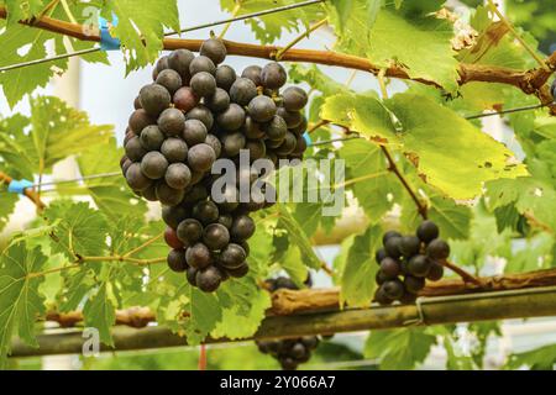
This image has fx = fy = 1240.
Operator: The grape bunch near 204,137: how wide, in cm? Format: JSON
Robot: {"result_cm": 13.4}
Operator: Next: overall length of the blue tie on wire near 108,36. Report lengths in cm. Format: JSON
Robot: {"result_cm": 2.6}
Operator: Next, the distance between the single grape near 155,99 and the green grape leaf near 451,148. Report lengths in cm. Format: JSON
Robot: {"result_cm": 24.8}
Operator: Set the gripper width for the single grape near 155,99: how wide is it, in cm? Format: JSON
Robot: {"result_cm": 2.2}
